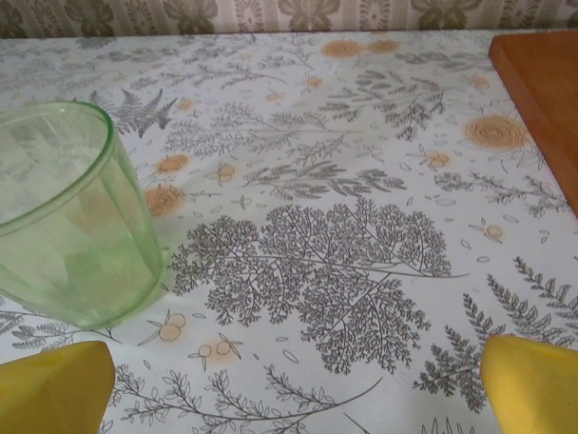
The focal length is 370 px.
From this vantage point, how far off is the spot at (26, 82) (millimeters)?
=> I'd estimate 404 mm.
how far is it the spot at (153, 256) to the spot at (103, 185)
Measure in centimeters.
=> My estimate is 6.1 cm.
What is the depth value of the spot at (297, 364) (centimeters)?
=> 17.1 cm.
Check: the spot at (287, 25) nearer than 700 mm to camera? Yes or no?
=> yes
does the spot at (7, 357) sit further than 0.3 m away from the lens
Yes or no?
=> no
